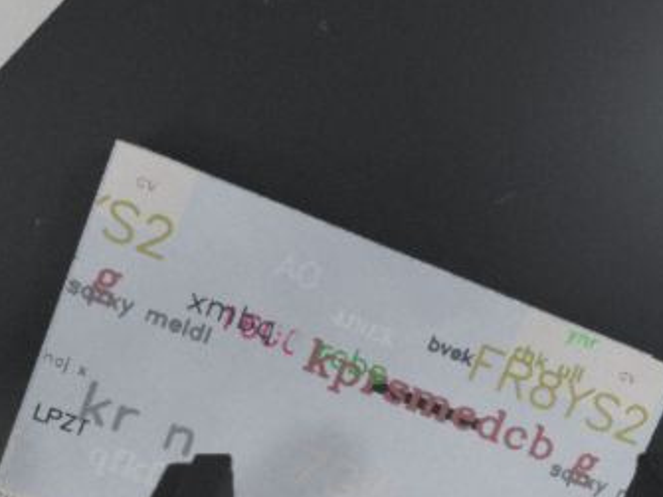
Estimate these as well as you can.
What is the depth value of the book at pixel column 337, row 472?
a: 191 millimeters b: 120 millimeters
a

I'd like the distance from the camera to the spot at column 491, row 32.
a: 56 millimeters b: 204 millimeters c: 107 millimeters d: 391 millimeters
b

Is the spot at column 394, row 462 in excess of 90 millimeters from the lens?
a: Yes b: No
a

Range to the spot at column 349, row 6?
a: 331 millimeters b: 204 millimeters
b

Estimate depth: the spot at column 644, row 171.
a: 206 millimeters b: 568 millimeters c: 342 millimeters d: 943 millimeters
a

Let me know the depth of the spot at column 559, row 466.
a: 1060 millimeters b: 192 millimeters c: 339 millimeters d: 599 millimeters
b

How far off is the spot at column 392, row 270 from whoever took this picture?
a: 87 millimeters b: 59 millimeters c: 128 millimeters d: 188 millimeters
d

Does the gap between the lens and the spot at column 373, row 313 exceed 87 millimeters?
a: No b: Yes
b

